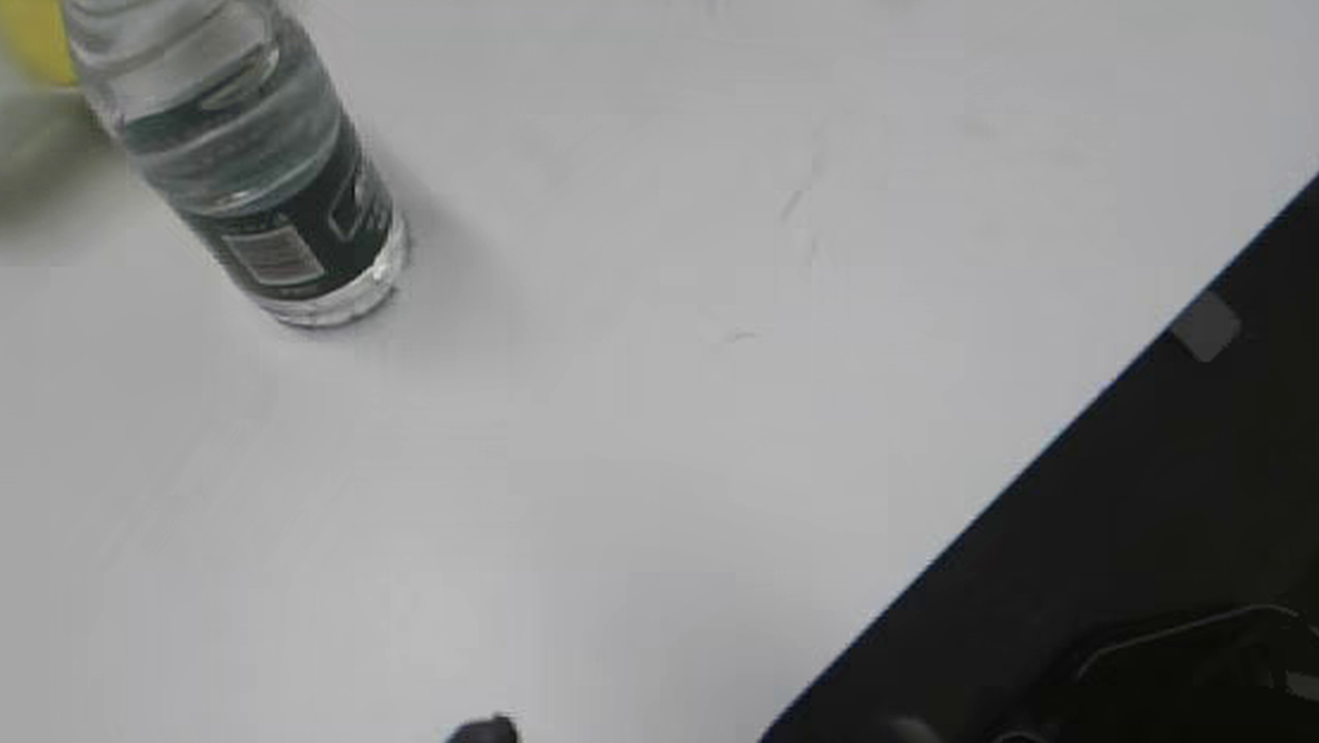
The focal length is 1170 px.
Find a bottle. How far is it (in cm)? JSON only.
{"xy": [213, 86], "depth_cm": 28.8}
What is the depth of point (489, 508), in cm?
37.7
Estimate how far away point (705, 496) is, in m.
0.374
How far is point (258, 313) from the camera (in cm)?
40.4
